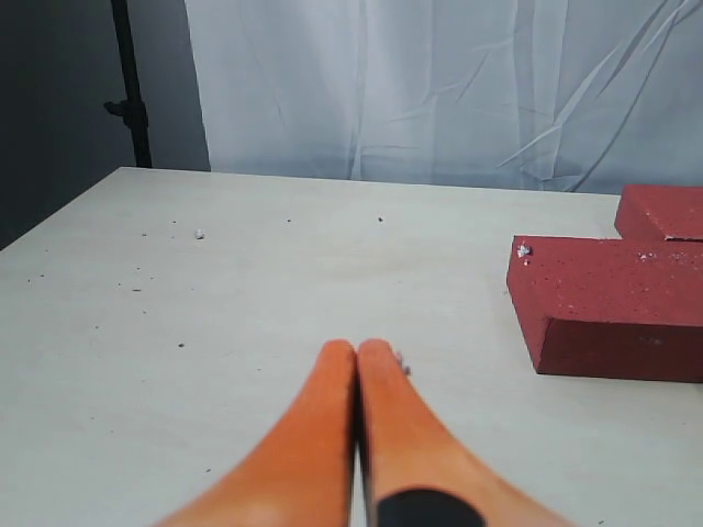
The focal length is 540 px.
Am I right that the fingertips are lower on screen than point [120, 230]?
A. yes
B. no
A
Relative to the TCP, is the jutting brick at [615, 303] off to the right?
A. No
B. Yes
B
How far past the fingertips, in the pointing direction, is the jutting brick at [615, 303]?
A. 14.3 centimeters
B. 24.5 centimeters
B
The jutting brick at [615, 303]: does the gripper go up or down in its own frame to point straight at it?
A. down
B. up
A
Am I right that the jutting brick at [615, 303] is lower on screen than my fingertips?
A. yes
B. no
B
